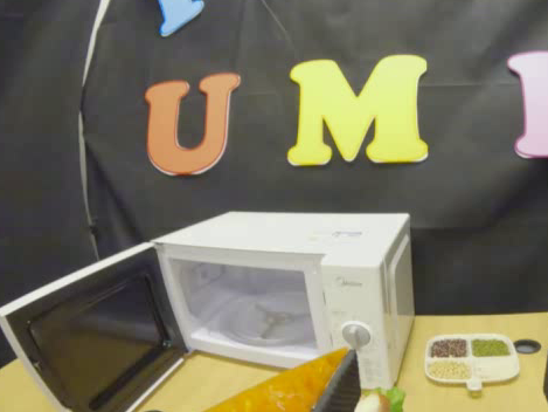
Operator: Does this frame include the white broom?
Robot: No
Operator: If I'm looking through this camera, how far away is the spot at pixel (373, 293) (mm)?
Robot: 469 mm
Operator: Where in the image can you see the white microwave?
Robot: (282, 293)
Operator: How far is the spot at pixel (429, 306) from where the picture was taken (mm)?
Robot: 821 mm
